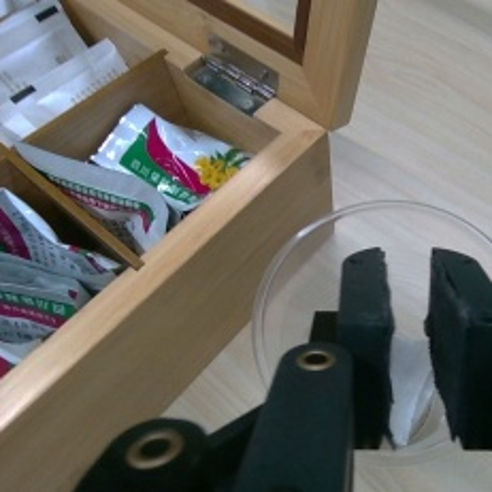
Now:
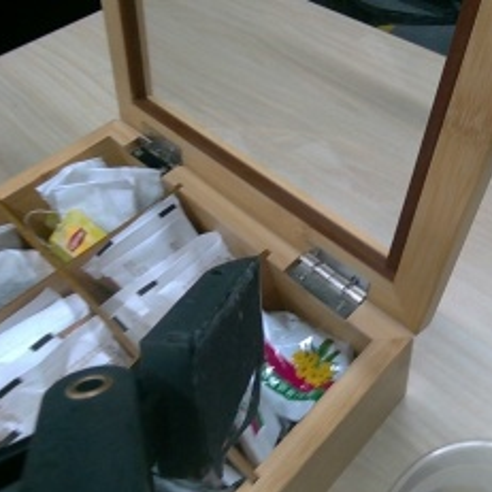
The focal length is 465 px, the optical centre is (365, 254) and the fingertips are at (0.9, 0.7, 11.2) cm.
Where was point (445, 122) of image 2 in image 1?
out of view
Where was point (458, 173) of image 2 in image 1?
out of view
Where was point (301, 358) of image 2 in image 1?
[206, 165]
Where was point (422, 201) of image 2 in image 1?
out of view
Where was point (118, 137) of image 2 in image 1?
out of view
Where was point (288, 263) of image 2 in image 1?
[189, 61]
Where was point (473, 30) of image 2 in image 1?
out of view
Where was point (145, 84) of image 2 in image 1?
out of view
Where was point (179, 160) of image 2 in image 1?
out of view
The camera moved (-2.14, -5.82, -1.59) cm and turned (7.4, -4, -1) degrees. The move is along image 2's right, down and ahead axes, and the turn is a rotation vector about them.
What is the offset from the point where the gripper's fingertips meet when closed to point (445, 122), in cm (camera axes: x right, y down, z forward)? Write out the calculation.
Same point in image 1: out of view, so can't triangulate
Depth ≈ 14.5 cm
Right of the camera = (x − centre x) × depth ÷ focal length = (445 − 365) × 14.5 ÷ 465 = 2.5 cm
Down from the camera = (y − centre y) × depth ÷ focal length = (122 − 254) × 14.5 ÷ 465 = -4.1 cm
Offset = (right, down, depth) − fingertips = (2.5, -4.1, 14.5) − (0.9, 0.7, 11.2) = (1.6, -4.8, 3.3) cm
If I closed now, would that point be between the fingertips? no
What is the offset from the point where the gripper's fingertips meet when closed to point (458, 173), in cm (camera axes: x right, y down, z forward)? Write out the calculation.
Same point in image 1: out of view, so can't triangulate
Depth ≈ 15.0 cm
Right of the camera = (x − centre x) × depth ÷ focal length = (458 − 365) × 15.0 ÷ 465 = 3.0 cm
Down from the camera = (y − centre y) × depth ÷ focal length = (173 − 254) × 15.0 ÷ 465 = -2.6 cm
Offset = (right, down, depth) − fingertips = (3.0, -2.6, 15.0) − (0.9, 0.7, 11.2) = (2.1, -3.3, 3.8) cm
If I closed now, would that point be between the fingertips? no
